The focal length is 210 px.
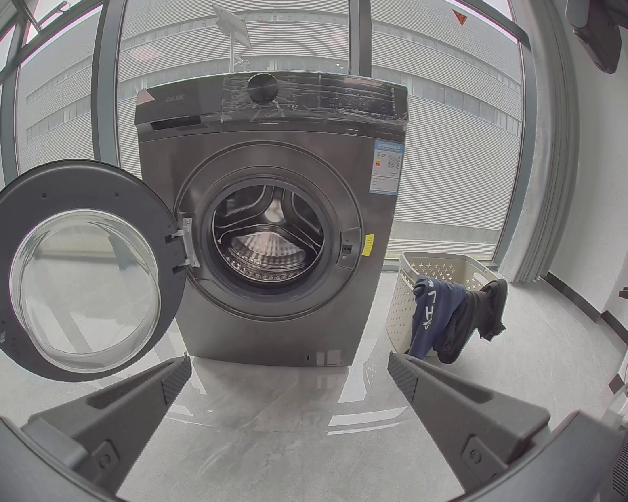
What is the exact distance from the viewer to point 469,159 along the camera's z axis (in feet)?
4.032

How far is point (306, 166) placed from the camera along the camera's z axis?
0.412 m

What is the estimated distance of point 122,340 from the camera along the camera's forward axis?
299 mm

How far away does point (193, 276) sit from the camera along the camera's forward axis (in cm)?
49.8

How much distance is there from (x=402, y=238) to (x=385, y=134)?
1134mm

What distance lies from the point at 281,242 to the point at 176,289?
41.5cm

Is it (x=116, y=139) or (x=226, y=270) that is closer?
(x=226, y=270)

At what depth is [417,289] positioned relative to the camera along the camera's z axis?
0.608 m

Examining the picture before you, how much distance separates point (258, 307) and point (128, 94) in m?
1.497

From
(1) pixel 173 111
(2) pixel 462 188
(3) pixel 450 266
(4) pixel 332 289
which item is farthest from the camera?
(2) pixel 462 188

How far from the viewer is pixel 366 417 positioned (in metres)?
0.535

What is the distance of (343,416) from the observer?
0.534 metres

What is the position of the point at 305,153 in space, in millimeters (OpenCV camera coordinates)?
(-14, -194, 397)

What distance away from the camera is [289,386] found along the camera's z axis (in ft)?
2.005

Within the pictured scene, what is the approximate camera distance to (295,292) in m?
0.537

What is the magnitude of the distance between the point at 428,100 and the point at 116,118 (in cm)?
193.0

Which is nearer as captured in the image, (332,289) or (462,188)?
(332,289)

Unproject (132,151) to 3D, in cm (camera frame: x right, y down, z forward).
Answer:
(-110.3, -63.1, 93.3)

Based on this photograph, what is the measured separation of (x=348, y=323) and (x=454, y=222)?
4.343ft

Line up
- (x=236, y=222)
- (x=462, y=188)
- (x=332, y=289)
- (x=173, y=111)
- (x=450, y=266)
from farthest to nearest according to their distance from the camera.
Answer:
(x=462, y=188), (x=450, y=266), (x=236, y=222), (x=332, y=289), (x=173, y=111)

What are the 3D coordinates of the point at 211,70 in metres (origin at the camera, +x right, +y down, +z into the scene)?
(-0.527, -0.999, 0.834)

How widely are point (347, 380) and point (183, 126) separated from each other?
2.829 ft

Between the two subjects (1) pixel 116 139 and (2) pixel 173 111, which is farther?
(1) pixel 116 139
